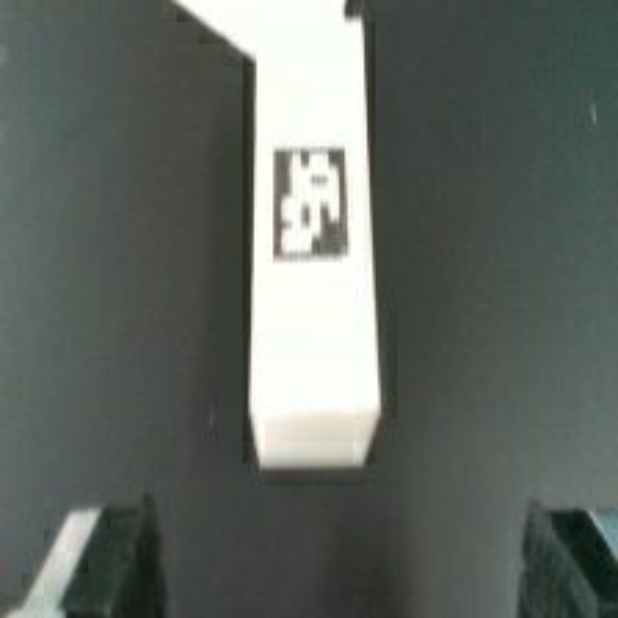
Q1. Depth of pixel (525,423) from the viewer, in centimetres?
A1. 13.3 centimetres

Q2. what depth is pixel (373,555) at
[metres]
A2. 0.122 metres

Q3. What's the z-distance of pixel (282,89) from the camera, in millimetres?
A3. 122 millimetres

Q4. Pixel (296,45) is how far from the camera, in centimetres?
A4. 12.6 centimetres

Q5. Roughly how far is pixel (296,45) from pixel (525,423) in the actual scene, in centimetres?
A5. 9.3 centimetres

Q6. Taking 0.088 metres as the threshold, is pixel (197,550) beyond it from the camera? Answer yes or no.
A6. yes

